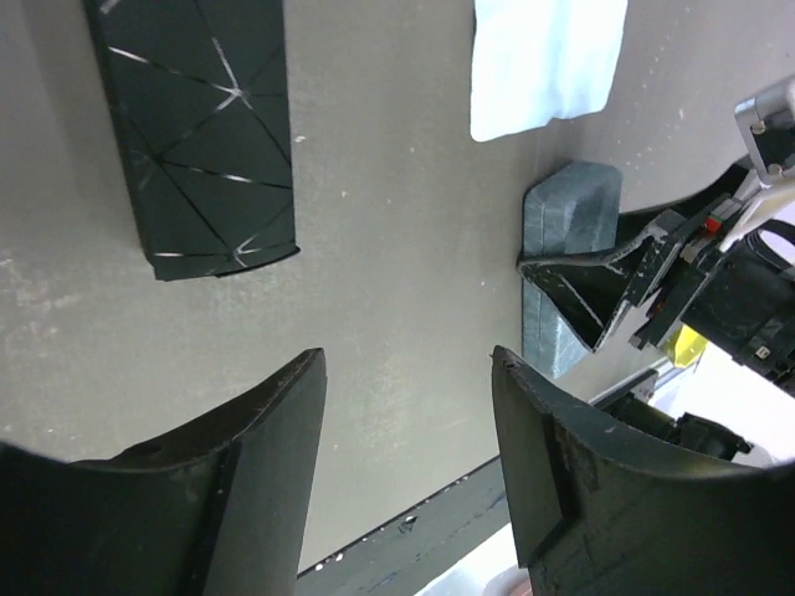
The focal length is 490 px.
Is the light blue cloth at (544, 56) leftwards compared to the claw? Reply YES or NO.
NO

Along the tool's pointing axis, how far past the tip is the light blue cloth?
0.207 m

